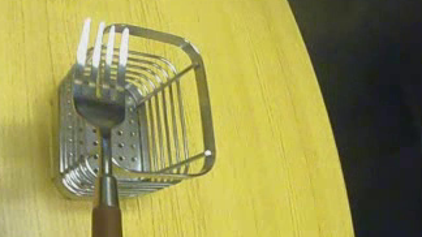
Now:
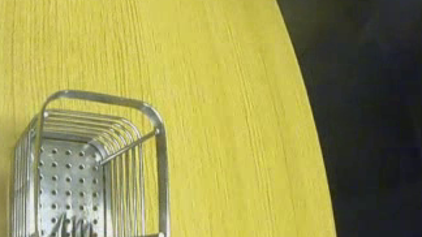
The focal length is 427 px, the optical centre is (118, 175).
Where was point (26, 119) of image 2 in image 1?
[65, 67]
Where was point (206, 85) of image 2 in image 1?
[220, 47]
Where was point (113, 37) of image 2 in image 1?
[135, 1]
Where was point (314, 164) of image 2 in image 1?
[321, 122]
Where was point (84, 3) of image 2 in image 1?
out of view
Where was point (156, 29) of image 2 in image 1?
out of view
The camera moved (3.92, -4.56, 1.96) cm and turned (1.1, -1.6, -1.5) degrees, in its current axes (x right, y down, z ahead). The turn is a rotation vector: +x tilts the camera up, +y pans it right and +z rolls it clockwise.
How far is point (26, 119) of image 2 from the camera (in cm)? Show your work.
Same point in image 1: (65, 67)
Lens distortion: too large to triangulate
Depth ≈ 33.5 cm
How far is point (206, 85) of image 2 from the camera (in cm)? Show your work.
Same point in image 1: (220, 47)
Lens distortion: too large to triangulate
Depth ≈ 42.9 cm
